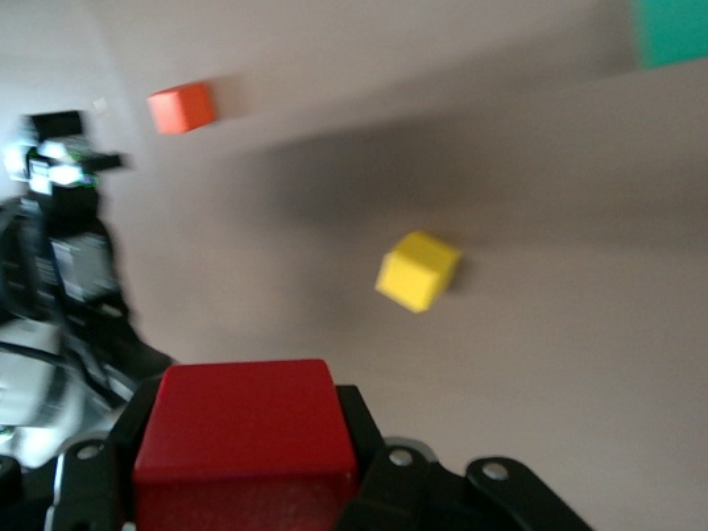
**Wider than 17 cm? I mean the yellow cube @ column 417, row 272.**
no

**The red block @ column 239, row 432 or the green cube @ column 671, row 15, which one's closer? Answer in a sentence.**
The nearer to the camera, of the green cube @ column 671, row 15 and the red block @ column 239, row 432, is the red block.

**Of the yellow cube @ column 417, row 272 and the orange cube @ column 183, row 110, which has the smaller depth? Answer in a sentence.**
Comparing how far the yellow cube @ column 417, row 272 and the orange cube @ column 183, row 110 are from the camera, the nearer is the yellow cube.

